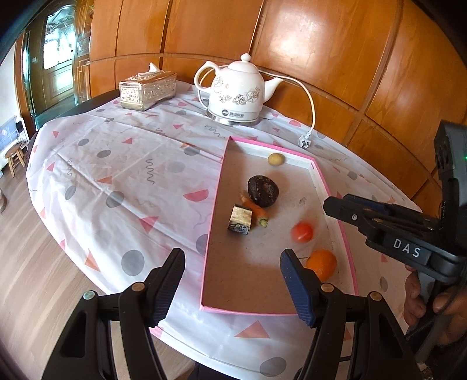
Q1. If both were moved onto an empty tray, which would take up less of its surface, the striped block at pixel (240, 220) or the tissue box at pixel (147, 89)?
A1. the striped block

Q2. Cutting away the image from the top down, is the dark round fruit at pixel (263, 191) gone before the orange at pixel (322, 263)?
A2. yes

